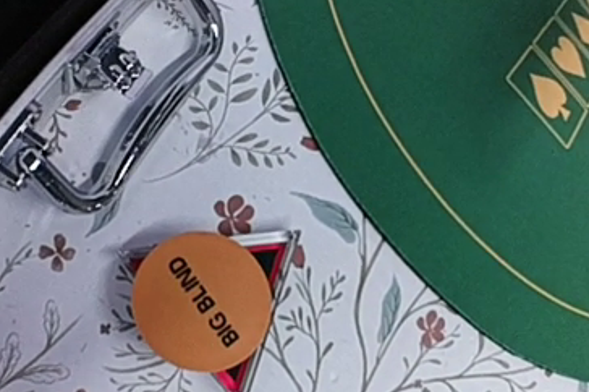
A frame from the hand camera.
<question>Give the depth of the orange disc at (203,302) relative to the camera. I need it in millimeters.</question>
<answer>~179 millimeters.</answer>
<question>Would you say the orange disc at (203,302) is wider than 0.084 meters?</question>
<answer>No.</answer>
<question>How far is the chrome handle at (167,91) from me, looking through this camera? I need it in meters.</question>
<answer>~0.199 meters.</answer>
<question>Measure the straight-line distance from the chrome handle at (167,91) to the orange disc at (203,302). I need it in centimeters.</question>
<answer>~8.1 centimeters.</answer>
